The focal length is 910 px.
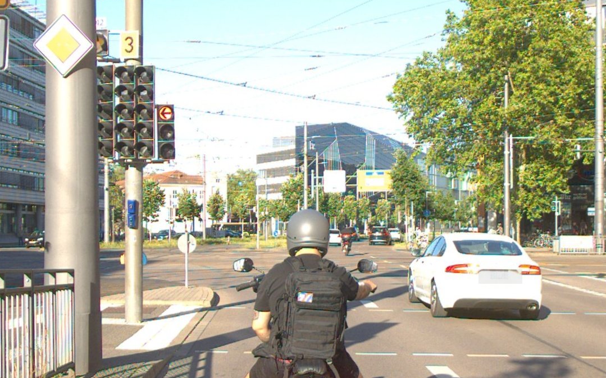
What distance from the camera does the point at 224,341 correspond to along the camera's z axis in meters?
11.9

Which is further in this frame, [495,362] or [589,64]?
[589,64]

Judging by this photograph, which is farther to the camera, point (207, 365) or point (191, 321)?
point (191, 321)

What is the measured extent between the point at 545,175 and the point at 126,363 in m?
56.9

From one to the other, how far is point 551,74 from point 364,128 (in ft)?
91.4

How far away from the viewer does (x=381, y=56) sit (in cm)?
2392

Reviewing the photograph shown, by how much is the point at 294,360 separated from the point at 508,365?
5469 millimetres

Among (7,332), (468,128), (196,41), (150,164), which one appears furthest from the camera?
(468,128)

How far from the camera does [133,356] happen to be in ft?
33.4

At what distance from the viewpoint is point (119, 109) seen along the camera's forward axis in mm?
13864

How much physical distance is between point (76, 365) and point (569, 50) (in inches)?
2253

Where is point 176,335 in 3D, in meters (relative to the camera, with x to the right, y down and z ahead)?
(-1.74, 1.93, 12.41)

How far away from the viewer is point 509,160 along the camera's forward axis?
205 ft

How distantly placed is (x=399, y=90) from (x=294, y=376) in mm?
61315

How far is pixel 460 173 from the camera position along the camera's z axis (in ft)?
223

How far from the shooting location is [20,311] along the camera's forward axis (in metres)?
6.19

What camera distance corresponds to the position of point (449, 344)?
11.9 metres

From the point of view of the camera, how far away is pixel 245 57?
25.9 metres

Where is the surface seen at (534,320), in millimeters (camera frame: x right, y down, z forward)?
(3939, 2141, 15396)

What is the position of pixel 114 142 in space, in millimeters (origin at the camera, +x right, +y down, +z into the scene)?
(-2824, -659, 13612)

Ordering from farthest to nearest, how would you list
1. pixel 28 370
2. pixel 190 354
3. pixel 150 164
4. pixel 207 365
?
pixel 150 164 → pixel 190 354 → pixel 207 365 → pixel 28 370

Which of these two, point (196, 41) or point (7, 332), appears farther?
point (196, 41)

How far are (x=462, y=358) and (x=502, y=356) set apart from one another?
518mm
